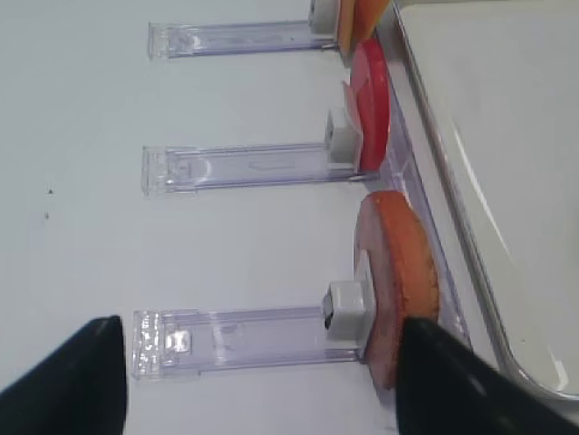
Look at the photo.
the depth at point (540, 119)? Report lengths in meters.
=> approximately 0.425 m
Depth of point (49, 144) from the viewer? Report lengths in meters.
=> approximately 0.422 m
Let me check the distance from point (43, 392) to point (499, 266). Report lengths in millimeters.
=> approximately 317 mm
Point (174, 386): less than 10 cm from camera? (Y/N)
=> N
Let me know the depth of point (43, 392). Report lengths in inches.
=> approximately 3.3 in
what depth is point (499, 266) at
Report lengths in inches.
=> approximately 14.1 in
